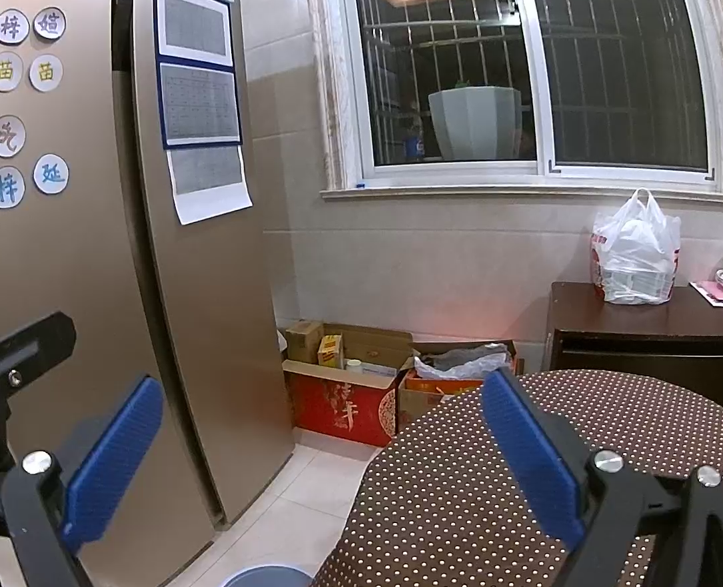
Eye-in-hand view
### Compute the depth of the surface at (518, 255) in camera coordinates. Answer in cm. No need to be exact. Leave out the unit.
130

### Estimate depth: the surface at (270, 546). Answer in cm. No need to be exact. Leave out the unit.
105

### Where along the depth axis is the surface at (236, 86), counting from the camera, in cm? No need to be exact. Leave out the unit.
102

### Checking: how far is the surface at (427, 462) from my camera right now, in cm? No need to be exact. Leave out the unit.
47

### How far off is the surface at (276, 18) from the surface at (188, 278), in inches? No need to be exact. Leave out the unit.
45

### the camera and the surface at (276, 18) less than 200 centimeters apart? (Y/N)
Y

